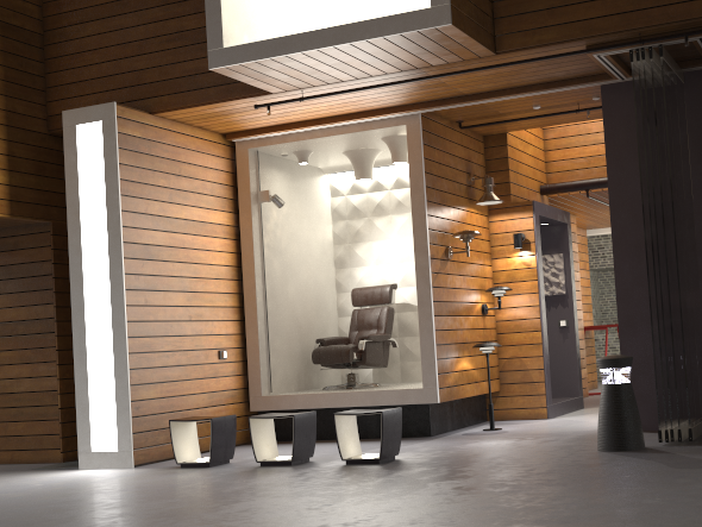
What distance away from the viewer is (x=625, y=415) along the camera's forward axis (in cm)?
748

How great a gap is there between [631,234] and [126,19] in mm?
4906

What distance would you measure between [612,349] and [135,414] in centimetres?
1135

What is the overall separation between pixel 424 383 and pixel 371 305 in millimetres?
1876

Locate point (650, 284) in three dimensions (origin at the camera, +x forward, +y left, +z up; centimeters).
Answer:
(774, -224, -16)

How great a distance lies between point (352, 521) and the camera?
17.3ft

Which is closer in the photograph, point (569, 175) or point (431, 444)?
point (431, 444)

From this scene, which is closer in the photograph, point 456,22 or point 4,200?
point 456,22

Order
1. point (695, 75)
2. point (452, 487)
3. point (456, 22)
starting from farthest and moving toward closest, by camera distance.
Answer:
1. point (695, 75)
2. point (456, 22)
3. point (452, 487)

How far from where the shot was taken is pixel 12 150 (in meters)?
9.73

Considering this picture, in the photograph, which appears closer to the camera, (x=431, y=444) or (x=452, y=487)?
(x=452, y=487)

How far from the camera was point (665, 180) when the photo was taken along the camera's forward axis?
25.9 feet

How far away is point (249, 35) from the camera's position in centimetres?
850

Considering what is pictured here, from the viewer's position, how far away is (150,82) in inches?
380

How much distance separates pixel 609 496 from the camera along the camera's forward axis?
5422 millimetres

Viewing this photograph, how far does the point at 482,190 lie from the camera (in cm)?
1115

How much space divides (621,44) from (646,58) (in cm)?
27

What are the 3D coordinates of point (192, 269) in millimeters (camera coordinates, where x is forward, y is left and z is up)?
(9924, 1458, -58)

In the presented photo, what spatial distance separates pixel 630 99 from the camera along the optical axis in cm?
903

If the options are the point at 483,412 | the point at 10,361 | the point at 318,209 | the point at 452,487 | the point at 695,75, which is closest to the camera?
the point at 452,487

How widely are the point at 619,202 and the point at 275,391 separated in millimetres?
3934

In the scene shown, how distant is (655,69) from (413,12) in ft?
6.34

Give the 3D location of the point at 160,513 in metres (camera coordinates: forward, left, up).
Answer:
(6.12, 1.09, -1.43)
